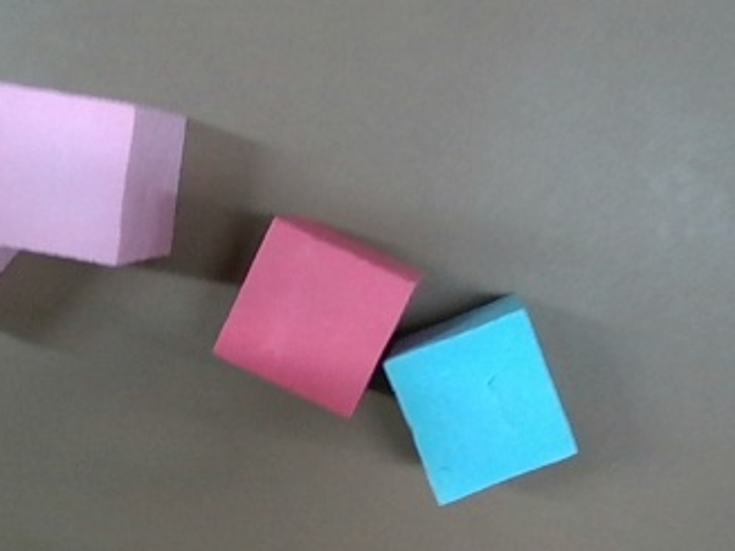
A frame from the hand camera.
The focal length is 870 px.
the spot at 82,493 z-depth: 421 mm
sensor-to-spot at 405,169 distance: 390 mm
depth of the spot at 679,293: 378 mm
the spot at 536,235 z-depth: 384 mm
Euclidean the spot at 82,493–the spot at 158,378: 67 mm
measured distance the spot at 536,235 to the spot at 679,293: 69 mm
farther from viewpoint the spot at 189,477 vs the spot at 412,399: the spot at 189,477
the spot at 158,378 camera range: 412 mm
